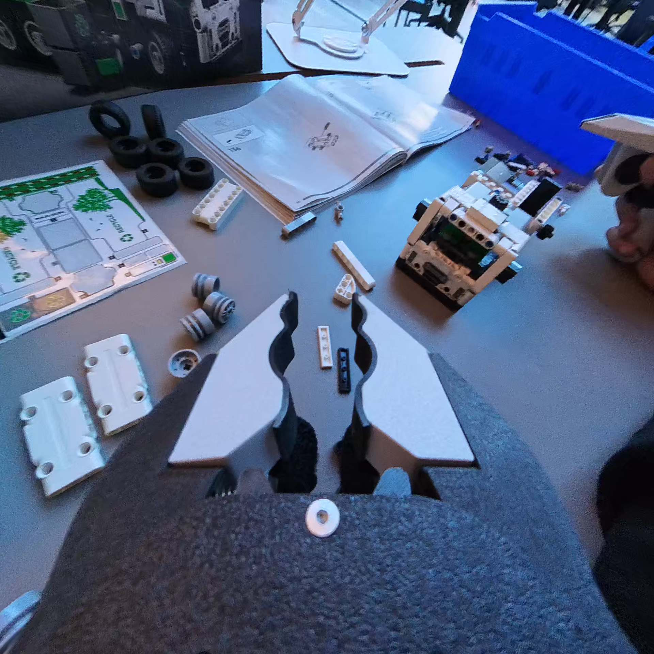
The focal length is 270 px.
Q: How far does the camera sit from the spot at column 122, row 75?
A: 28.8 cm
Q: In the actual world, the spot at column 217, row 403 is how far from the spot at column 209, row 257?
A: 17.5 cm
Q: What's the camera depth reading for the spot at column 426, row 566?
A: 4.4 cm
